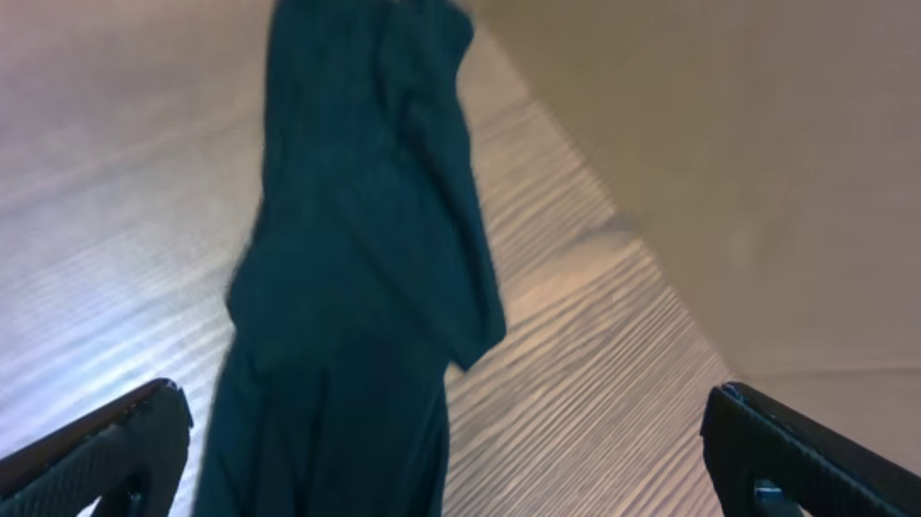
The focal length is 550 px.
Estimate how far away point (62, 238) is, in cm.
31.1
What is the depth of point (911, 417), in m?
0.357
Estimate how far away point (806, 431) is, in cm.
7.2
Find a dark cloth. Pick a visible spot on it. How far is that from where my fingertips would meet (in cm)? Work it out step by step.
Where the fingertips would meet: at (443, 411), depth ~ 9.5 cm
Dark cloth: at (365, 303), depth ~ 35.5 cm
Ahead = object depth - fingertip depth = 35.5 - 9.5 = 26.0 cm
Right of the fingertips ~ -5.1 cm
Down from the fingertips ~ 2.6 cm
Total distance = sqrt(ahead**2 + right**2 + down**2) = sqrt(26.0**2 + (-5.1)**2 + 2.6**2) = 26.6 cm
